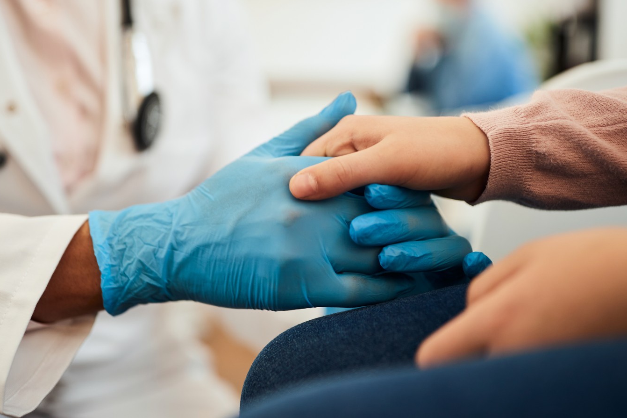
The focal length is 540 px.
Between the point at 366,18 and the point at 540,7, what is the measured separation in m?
1.31

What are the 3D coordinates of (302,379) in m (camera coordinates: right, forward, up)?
(-0.01, 0.40, -0.12)

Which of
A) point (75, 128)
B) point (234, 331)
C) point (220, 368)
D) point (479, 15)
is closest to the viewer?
point (75, 128)

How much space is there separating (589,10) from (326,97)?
5.63 feet

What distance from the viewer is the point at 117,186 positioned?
34.7 inches

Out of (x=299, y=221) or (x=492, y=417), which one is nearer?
(x=492, y=417)

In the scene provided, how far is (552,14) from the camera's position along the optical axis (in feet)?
11.9

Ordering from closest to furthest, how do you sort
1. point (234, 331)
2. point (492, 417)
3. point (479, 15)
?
point (492, 417) < point (234, 331) < point (479, 15)

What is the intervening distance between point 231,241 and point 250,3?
10.5 ft

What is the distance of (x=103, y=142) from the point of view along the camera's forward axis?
85 cm

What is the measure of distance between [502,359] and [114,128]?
2.42 ft

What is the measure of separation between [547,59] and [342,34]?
1282mm

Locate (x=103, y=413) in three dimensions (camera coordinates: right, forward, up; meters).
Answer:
(-0.33, 0.84, -0.32)

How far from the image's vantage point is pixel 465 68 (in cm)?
306

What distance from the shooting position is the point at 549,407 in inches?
10.8

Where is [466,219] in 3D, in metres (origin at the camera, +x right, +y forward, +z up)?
(0.55, 2.01, -0.04)

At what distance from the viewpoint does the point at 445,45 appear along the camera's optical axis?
127 inches

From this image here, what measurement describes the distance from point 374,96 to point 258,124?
100.0 inches

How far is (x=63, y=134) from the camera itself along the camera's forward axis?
87 cm

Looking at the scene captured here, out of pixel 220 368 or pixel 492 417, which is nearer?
pixel 492 417

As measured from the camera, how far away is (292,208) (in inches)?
21.3

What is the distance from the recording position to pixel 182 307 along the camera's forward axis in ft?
4.52

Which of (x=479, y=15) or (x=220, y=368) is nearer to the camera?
(x=220, y=368)
